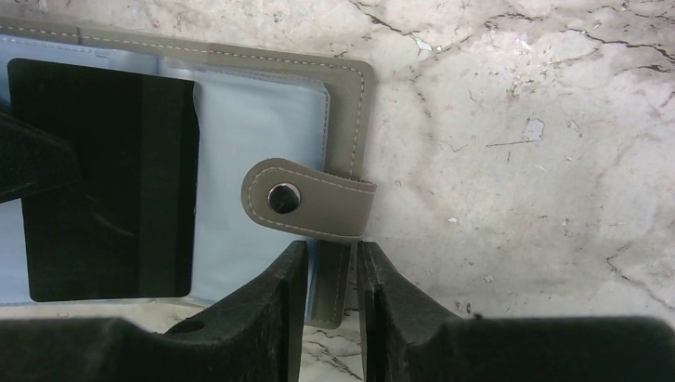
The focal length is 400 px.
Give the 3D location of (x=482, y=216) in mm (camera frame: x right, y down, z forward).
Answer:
(54, 9, 149)

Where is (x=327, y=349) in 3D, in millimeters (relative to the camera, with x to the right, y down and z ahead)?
(-4, 68, 171)

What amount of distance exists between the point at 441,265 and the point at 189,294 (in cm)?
10.2

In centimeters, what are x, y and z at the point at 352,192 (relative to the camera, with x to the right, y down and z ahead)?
(0.5, 0.1, 13.1)

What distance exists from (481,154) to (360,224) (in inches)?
2.00

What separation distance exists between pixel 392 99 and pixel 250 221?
6.9 centimetres

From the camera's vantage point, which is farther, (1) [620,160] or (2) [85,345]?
(1) [620,160]

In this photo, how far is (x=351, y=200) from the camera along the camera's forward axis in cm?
13.1

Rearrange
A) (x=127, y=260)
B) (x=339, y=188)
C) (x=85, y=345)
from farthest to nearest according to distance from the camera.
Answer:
(x=127, y=260) → (x=339, y=188) → (x=85, y=345)

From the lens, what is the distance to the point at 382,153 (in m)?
0.15

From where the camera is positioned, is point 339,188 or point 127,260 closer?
point 339,188

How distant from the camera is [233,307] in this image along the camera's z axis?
85mm

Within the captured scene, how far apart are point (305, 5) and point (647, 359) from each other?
0.444 feet

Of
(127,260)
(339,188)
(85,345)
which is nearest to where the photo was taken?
(85,345)

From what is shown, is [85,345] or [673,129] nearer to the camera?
[85,345]

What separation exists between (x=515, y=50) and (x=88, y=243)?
16.6cm

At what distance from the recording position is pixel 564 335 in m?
0.03

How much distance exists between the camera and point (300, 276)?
4.71 inches

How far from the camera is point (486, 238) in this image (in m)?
0.15

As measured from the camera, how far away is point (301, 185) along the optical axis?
0.418 feet

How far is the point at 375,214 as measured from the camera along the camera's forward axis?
6.02 inches

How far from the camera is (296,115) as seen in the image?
140mm

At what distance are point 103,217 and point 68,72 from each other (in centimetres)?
5.0
